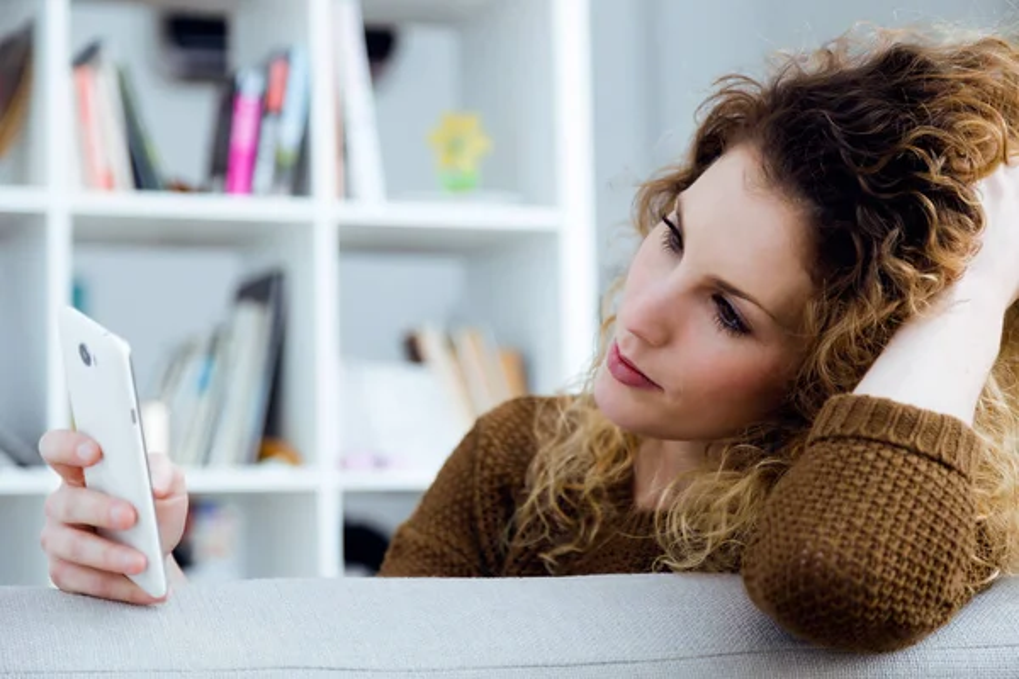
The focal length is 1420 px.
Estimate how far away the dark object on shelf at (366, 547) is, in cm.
284.6
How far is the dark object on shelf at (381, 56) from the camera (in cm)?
289.5
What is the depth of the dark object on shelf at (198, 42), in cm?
275.6
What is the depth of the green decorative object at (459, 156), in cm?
258.8
